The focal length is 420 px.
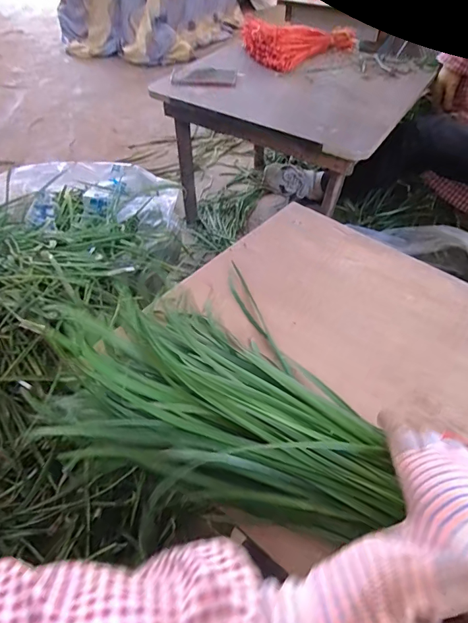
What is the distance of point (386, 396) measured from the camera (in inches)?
20.04

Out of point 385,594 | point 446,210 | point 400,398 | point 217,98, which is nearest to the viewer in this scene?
point 385,594

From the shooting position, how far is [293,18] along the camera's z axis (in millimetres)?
1688

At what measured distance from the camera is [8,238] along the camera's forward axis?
2.871 feet

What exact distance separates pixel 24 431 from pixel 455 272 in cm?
108.8

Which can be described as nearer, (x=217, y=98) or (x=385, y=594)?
(x=385, y=594)

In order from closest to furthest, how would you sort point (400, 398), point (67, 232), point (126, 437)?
1. point (126, 437)
2. point (400, 398)
3. point (67, 232)

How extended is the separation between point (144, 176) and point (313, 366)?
0.71 meters

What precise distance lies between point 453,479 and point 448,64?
1.26 m

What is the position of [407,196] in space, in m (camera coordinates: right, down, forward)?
(0.530, -0.351, 1.284)

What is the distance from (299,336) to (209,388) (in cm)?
21.2

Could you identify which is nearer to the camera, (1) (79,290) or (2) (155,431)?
(2) (155,431)

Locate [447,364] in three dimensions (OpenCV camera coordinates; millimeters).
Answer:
(273, 68, 536)

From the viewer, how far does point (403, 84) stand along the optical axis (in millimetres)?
1109

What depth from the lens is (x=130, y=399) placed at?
39.3 cm

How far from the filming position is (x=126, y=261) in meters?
0.88

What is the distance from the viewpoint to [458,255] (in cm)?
112.4

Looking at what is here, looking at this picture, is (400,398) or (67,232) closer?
(400,398)

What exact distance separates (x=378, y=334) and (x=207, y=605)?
425 millimetres

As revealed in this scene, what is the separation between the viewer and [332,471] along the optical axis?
348 mm

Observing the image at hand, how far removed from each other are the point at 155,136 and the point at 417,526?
1.85 meters

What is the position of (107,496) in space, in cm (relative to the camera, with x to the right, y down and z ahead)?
(-21.6, 31.8, 71.9)

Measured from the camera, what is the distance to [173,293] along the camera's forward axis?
0.60 metres
